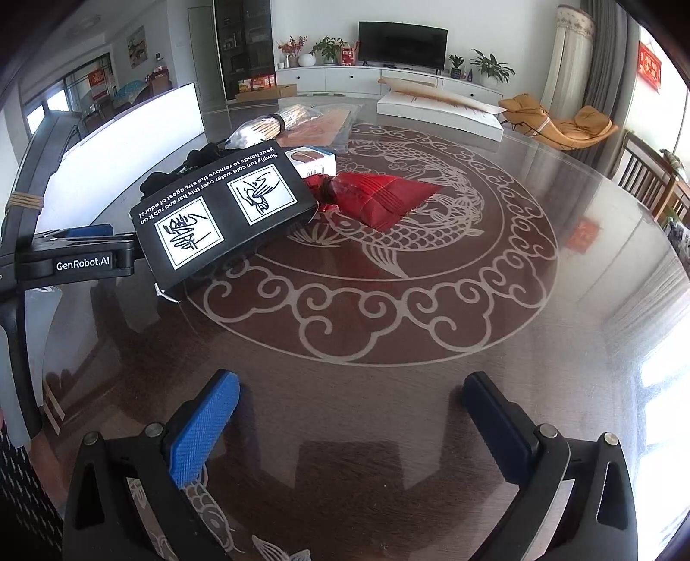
Input: Check whether the spot at pixel (x=371, y=324) lies at a greater depth than the spot at pixel (x=355, y=421). Reply YES or NO.
Output: YES.
Input: Check whether the spot at pixel (x=256, y=184) lies at a greater depth than the spot at pixel (x=249, y=82). Reply YES or NO.
Output: NO.
Input: Check whether the spot at pixel (x=513, y=149) lies at a greater depth than the spot at pixel (x=232, y=357). Reply YES or NO.
Output: YES.
